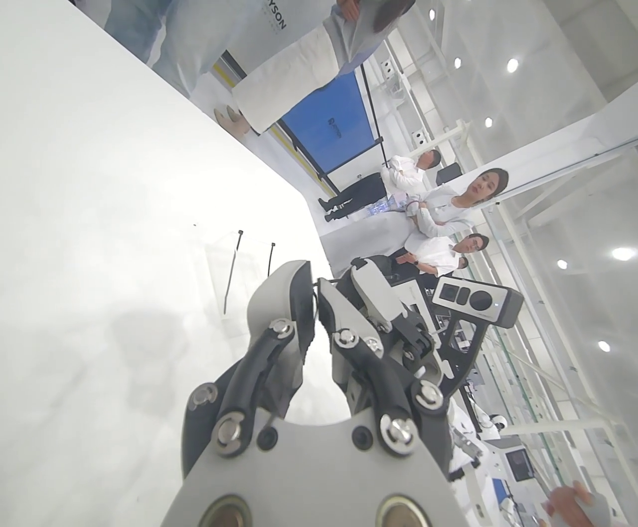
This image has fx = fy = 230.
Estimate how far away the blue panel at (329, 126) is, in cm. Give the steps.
True span ≈ 74.8 cm
Edges: (301, 144), (363, 106)
Span in the image = √((363 − 301)² + (144 − 106)²) = 73 px
Distance from the camera = focal length × true span ÷ span in the image = 230 × 74.8 ÷ 73 = 235.7 cm
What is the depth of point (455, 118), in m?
3.540
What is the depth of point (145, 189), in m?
0.230
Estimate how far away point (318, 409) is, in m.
0.360
